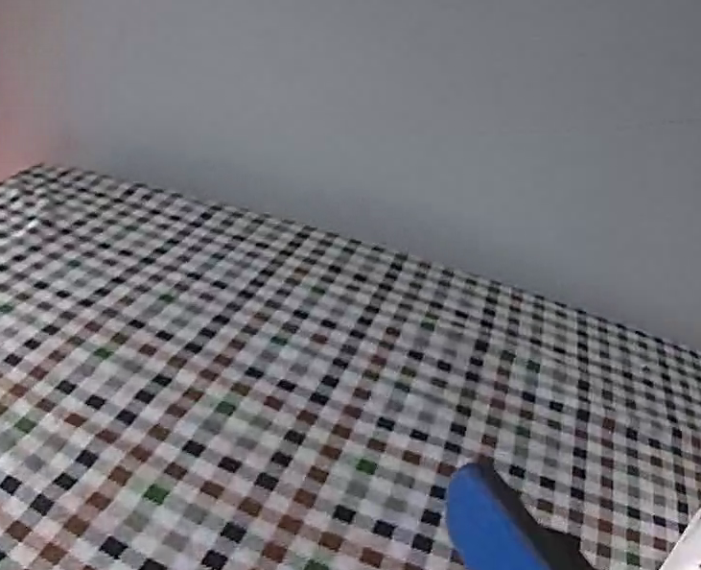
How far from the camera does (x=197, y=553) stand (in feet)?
0.586

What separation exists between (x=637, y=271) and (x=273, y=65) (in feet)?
0.898

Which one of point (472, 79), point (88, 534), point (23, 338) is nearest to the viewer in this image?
point (88, 534)

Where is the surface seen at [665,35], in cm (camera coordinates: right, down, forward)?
(19.5, -14.2, 29.1)

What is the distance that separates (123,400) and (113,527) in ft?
0.212

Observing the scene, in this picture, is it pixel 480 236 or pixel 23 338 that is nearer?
pixel 23 338

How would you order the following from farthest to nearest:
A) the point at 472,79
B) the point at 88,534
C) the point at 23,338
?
the point at 472,79 > the point at 23,338 > the point at 88,534

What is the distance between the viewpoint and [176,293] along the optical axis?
302 mm

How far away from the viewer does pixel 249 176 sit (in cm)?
40.8

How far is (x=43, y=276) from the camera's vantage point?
0.289 m

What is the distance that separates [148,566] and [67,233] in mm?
234

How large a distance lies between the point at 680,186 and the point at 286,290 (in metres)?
0.256

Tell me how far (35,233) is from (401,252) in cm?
23.7

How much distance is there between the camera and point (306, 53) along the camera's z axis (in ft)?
1.174

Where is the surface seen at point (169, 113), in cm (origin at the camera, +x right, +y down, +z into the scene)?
(-12.8, -12.6, 40.2)

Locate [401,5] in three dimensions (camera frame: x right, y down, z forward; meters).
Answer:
(0.038, -0.166, 0.329)

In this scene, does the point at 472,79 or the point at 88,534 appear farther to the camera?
the point at 472,79

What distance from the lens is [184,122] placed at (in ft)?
1.317

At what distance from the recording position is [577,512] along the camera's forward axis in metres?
0.230

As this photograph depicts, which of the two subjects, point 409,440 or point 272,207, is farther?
point 272,207

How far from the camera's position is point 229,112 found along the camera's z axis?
39.0 cm

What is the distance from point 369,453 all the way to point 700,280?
0.878 feet

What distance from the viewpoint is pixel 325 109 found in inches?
14.65
